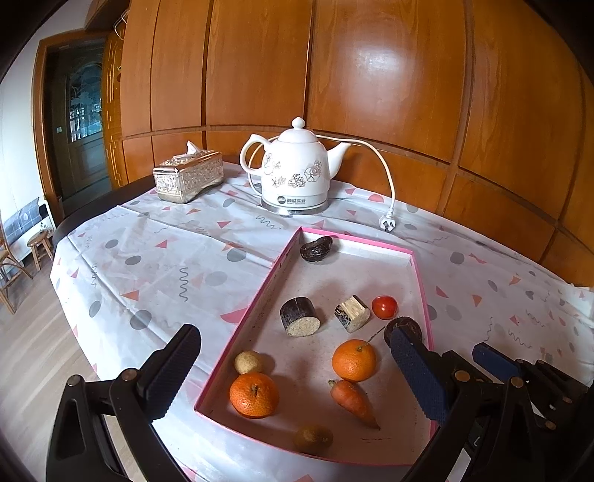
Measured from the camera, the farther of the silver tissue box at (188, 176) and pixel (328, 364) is the silver tissue box at (188, 176).
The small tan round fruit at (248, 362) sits 6.9 inches from the camera.
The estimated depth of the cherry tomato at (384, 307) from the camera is 9.5 inches.
